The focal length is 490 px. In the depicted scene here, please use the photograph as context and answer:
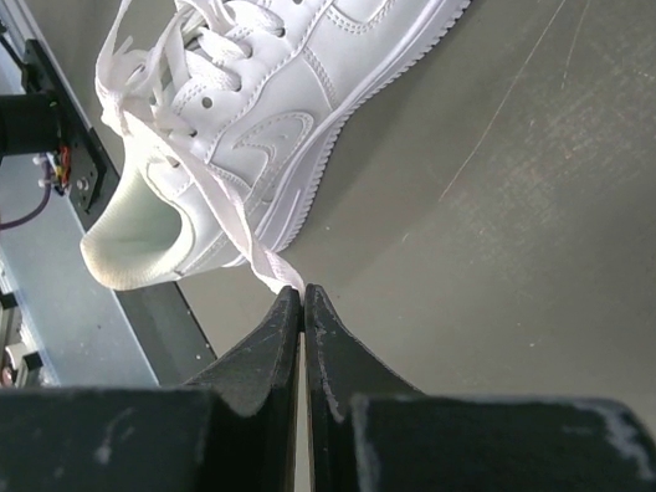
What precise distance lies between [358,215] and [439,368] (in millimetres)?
92

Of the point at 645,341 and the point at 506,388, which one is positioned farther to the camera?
the point at 506,388

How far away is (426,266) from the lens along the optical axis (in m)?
0.250

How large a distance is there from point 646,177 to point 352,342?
140mm

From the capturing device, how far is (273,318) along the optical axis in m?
0.114

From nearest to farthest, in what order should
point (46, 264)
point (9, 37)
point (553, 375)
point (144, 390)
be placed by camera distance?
point (144, 390) < point (553, 375) < point (9, 37) < point (46, 264)

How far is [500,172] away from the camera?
0.212 metres

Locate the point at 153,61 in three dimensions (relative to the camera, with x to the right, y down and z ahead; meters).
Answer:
(-0.070, -0.074, 0.190)

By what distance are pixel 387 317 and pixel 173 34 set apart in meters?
0.179

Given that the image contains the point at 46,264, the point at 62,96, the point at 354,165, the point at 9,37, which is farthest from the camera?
the point at 46,264

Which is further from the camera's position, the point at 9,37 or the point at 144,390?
the point at 9,37

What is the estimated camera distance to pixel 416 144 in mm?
236

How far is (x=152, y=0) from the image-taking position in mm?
359

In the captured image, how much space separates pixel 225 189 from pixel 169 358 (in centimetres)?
34.9

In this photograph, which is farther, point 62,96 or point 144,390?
point 62,96

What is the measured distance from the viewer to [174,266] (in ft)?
0.820

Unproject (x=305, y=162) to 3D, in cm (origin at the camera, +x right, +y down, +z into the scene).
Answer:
(-1.2, -4.4, 25.4)

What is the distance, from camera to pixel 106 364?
0.603 m

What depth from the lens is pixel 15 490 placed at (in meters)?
0.029

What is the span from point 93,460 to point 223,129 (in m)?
0.172

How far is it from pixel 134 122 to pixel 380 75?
0.341 feet

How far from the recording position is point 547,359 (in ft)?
0.716

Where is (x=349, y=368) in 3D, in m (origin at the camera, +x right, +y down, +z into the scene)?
(0.004, 0.021, 0.086)
